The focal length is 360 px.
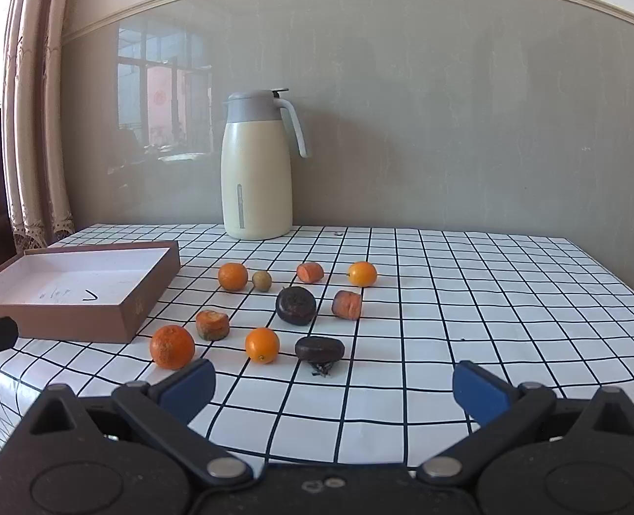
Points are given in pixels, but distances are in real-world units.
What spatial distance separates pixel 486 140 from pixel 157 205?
29.33 inches

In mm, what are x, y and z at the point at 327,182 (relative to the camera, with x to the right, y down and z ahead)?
(20, -153, 733)

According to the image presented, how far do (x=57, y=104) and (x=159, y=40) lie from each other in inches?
13.00

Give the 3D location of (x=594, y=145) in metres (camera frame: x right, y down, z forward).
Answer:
(0.586, -0.250, 0.590)

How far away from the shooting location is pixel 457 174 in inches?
26.72

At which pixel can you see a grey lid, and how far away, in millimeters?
(253, 107), 593 millimeters

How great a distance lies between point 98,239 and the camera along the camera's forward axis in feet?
2.327

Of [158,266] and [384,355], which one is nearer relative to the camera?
[384,355]

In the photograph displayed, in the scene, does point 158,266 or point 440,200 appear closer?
point 158,266

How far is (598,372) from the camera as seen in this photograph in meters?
0.260

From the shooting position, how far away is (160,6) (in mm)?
663

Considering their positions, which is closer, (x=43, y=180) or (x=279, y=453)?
(x=279, y=453)

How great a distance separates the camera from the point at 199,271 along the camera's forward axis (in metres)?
0.529

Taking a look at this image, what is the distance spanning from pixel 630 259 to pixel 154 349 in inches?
37.87

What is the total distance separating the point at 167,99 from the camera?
0.735m

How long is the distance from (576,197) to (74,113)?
4.101 ft

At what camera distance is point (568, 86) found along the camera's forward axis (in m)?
0.566

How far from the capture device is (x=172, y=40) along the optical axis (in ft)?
2.257
